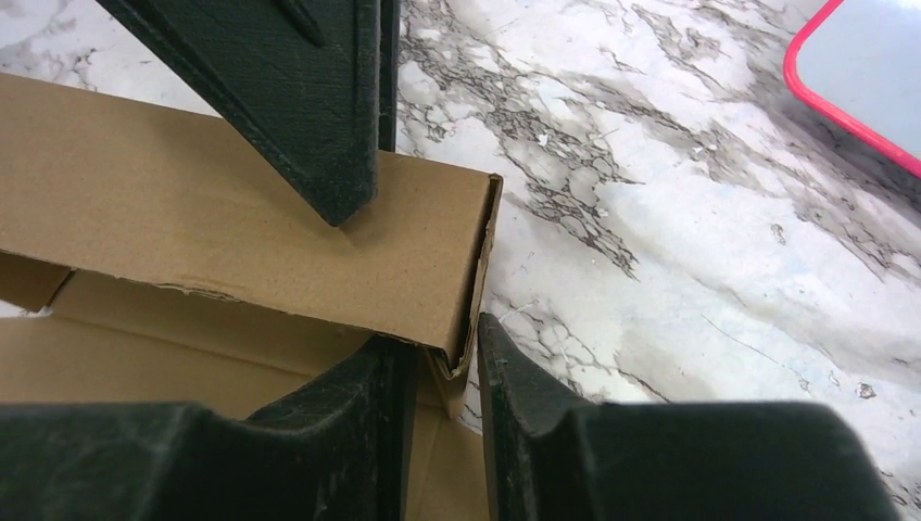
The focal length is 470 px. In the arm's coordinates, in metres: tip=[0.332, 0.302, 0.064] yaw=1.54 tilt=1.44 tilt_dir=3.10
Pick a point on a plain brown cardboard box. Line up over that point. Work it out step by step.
Plain brown cardboard box: at (161, 299)
Where the gripper would land: (446, 323)
Offset right in the picture ~ -0.122 m
Offset up in the picture ~ 0.031 m
Picture right, in the arm's axes = (cos(yaw), sin(yaw)) = (cos(1.54), sin(1.54)) = (0.031, 1.000)
Picture up, in the arm's axes = (-sin(yaw), cos(yaw)) = (-1.000, 0.031)
Move = offset right * picture right + offset up * picture up = -0.122 * (0.031, 1.000) + 0.031 * (-1.000, 0.031) = (-0.035, -0.121) m
Target = tip + move = (0.332, 0.302) + (-0.035, -0.121) = (0.297, 0.181) m
Length of the move = sqrt((-0.035)**2 + (-0.121)**2) = 0.126 m
Already lined up (within 0.02 m)? 0.126 >= 0.02, so no
